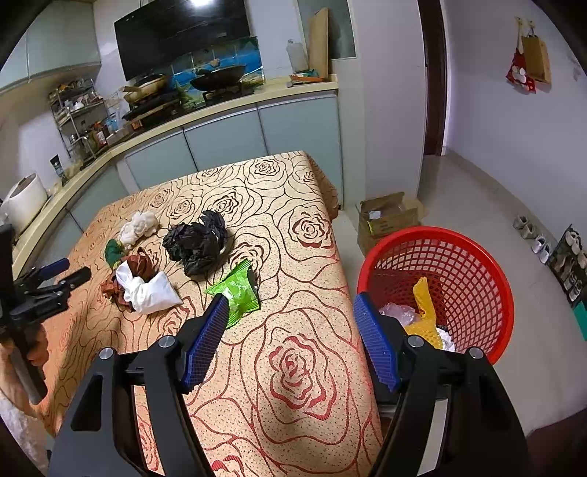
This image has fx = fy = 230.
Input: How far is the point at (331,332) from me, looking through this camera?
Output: 0.194 meters
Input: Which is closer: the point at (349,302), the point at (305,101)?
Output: the point at (349,302)
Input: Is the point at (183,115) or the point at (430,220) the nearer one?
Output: the point at (183,115)
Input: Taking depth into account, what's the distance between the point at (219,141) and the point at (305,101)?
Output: 0.446 meters
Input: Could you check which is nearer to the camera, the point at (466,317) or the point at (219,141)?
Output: the point at (466,317)
